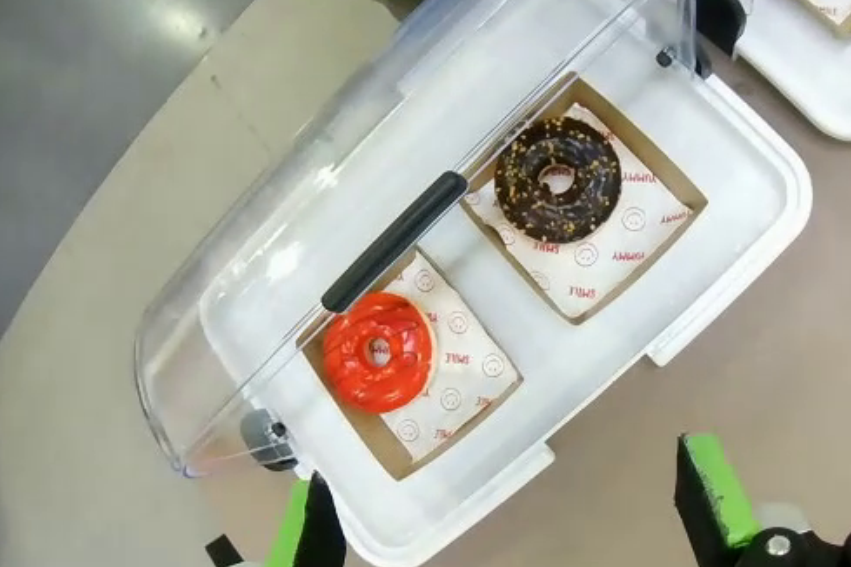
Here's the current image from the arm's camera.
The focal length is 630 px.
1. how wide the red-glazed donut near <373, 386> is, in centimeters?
about 8.6 centimeters
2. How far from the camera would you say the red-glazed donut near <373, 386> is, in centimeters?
about 47.6 centimeters
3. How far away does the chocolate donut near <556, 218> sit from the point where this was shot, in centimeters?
about 44.1 centimeters
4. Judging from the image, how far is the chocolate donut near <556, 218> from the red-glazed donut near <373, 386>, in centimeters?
about 18.6 centimeters
